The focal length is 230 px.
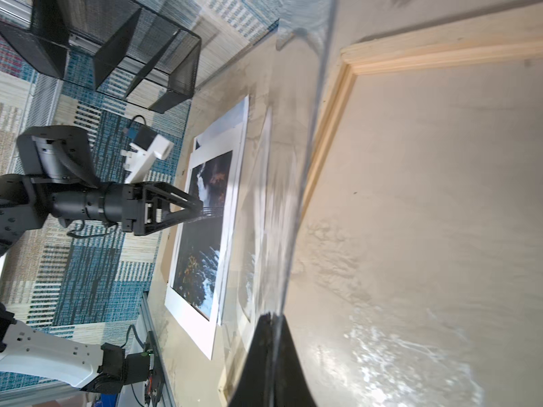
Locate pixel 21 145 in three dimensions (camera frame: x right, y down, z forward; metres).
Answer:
(-0.309, -0.067, 0.279)

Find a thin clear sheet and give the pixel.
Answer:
[300, 176]

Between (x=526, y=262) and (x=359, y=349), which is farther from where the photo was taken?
(x=359, y=349)

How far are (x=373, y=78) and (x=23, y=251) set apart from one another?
0.98 m

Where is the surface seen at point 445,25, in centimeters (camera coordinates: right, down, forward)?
(13.3, -12.8, 17.4)

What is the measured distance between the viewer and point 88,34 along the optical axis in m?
0.63

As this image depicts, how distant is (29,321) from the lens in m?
0.70

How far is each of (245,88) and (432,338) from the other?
1.520ft

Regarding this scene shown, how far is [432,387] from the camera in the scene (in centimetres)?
15.4

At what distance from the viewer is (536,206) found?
131 mm

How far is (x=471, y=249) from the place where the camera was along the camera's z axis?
0.15 meters

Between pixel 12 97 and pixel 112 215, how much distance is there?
62.4 centimetres

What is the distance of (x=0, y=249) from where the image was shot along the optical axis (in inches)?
11.86

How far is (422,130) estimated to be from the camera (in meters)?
0.19

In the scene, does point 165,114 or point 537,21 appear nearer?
point 537,21

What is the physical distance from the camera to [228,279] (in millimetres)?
385

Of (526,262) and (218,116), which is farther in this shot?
(218,116)

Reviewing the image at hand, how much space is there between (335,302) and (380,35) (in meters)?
0.26
